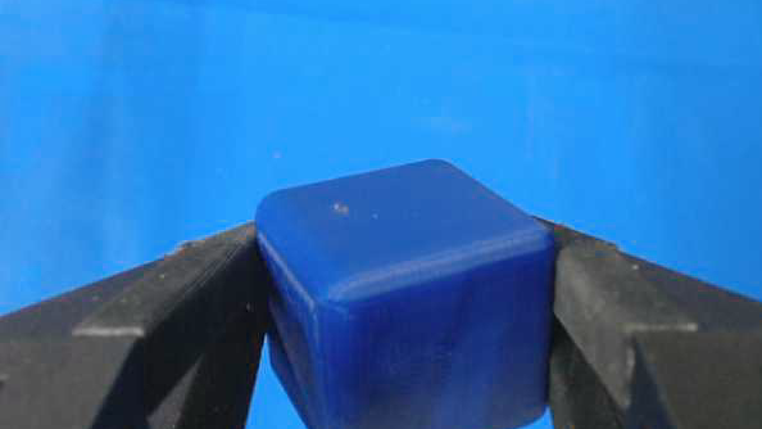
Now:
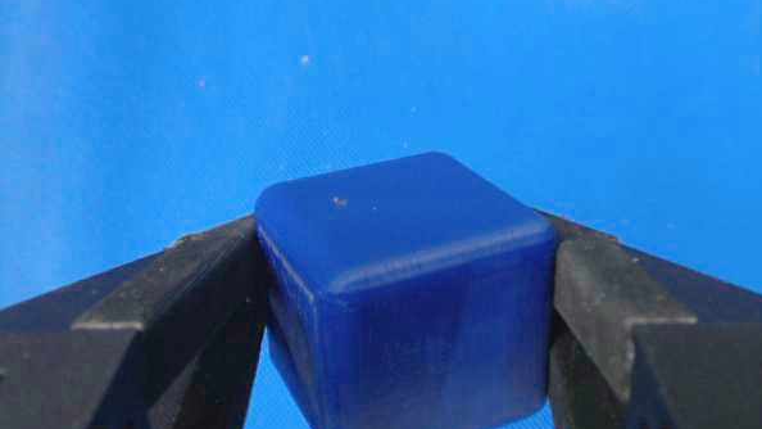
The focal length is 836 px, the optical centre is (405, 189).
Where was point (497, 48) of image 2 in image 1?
[374, 129]
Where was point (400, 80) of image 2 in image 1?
[320, 146]
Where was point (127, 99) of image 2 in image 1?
[163, 158]
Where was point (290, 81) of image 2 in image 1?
[257, 148]
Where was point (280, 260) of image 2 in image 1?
on the gripper
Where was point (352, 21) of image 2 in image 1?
[292, 115]
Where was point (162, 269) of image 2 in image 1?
on the gripper
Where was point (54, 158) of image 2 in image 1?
[121, 191]
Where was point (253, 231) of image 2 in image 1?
on the gripper
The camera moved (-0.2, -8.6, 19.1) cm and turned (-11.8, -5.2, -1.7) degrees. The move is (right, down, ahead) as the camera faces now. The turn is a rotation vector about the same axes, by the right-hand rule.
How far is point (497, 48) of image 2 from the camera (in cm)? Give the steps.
Match in image 1: (374, 129)
Lens distortion: small
With the camera's turn undone = (374, 129) rotated by (11.8, 5.2, 1.7) degrees = (455, -49)
Shift in y = -49 - 48 = -97 px
Pixels from centre = -49 - 189 = -238 px
Depth = (focal length * move down - pixels from centre * move ahead) / shift = (836 * (-8.6) - (-238) * 19.1) / (-97) = (-7189.6 - (-4545.8)) / (-97) = -2643.8 / (-97) = 27.3 cm
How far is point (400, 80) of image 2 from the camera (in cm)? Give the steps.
Match in image 1: (320, 146)
Lens distortion: small
With the camera's turn undone = (320, 146) rotated by (11.8, 5.2, 1.7) degrees = (399, -32)
Shift in y = -32 - 80 = -112 px
Pixels from centre = -32 - 189 = -221 px
Depth = (focal length * move down - pixels from centre * move ahead) / shift = (836 * (-8.6) - (-221) * 19.1) / (-112) = (-7189.6 - (-4221.1)) / (-112) = -2968.5 / (-112) = 26.5 cm
